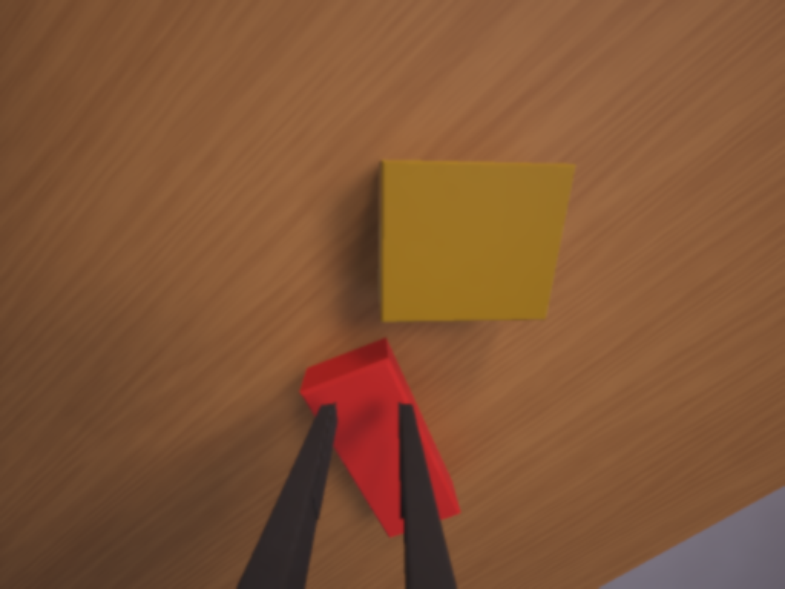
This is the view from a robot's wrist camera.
Lateral offset, tool tip to point x=753, y=210, in cm?

Right: 13.8 cm

By how much should the gripper move forward to bring its tips level with the block at x=374, y=428, in cm?

0.9 cm

How far is the block at x=469, y=238 beyond where the jaws currently end, along the gripper axis, in cm?

0.8 cm

What's the spacing between the jaw tips and point x=65, y=565, in cm?

18.1 cm

How should I move — left/right, up/down — so the gripper aims at the block at x=374, y=428, in cm?

Right: 0.2 cm; down: 1.7 cm

